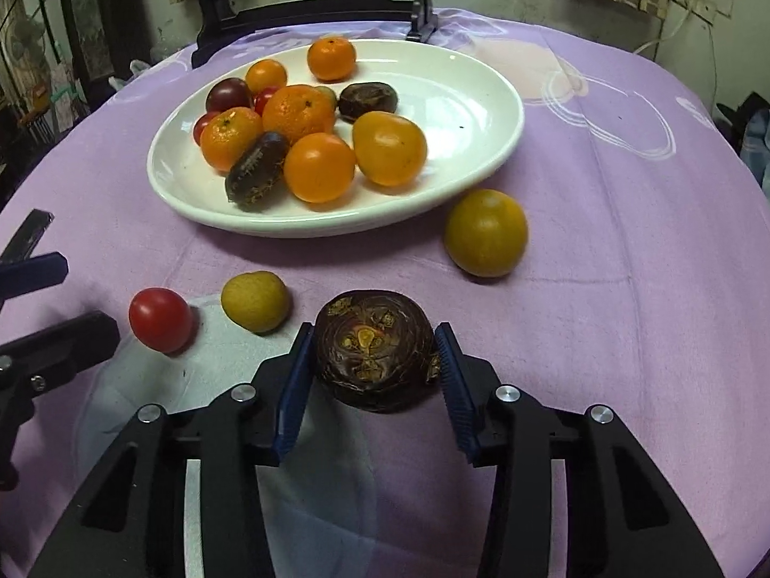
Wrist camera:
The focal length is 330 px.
The Euclidean distance from the red tomato near column 161, row 320 to the small yellow fruit near column 255, row 301 measures 4.4cm.
Between the small yellow fruit near column 255, row 301 and the white oval plate near column 455, row 97, the one that lies farther from the camera is the white oval plate.
In reality, the yellow-green tomato near column 486, row 232 is 3.7cm wide.
Along the camera's viewing axis, the yellow-green tomato near column 486, row 232 is 12.7cm out.
